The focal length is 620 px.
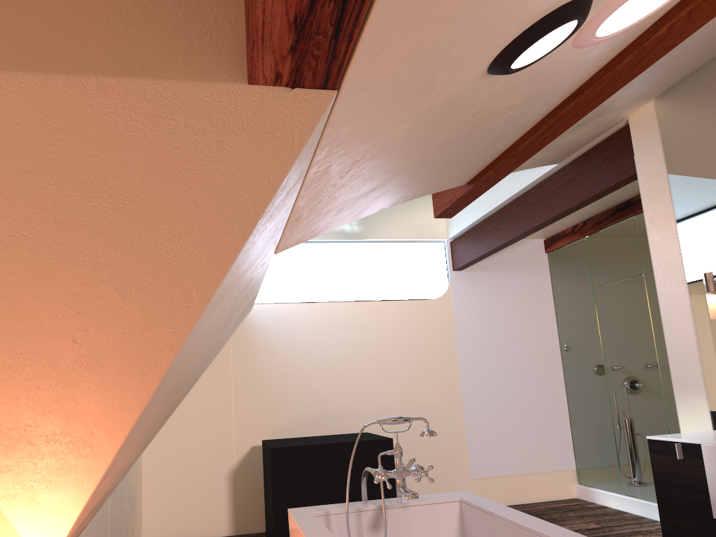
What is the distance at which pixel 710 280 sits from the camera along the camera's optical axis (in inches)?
109

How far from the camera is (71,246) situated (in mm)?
1030

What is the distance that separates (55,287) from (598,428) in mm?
5310

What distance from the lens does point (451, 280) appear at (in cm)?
596

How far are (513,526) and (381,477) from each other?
511 millimetres

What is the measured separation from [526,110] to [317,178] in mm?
991

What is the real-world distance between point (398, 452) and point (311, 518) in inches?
16.5

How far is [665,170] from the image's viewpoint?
314 cm

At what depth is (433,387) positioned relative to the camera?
5732mm

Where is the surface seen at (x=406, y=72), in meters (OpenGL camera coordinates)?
(0.08, 0.36, -1.00)

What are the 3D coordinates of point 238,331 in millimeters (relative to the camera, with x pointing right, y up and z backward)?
(-1051, -331, -5432)

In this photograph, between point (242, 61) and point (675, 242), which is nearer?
point (242, 61)

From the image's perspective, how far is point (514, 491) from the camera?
574cm

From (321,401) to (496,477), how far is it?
1792mm

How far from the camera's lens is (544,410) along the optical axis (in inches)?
233

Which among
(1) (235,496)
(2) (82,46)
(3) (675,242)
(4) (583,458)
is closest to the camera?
(2) (82,46)

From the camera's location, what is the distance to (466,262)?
565 cm

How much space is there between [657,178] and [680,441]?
4.51 feet

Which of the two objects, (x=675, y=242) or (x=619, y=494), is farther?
(x=619, y=494)

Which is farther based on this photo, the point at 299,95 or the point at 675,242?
the point at 675,242

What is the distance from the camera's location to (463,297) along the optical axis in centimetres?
595

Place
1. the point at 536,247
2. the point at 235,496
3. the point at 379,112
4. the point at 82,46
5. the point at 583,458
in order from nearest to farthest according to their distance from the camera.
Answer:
the point at 82,46 → the point at 379,112 → the point at 235,496 → the point at 583,458 → the point at 536,247

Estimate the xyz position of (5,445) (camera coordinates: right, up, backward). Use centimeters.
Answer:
(-86, -37, -151)
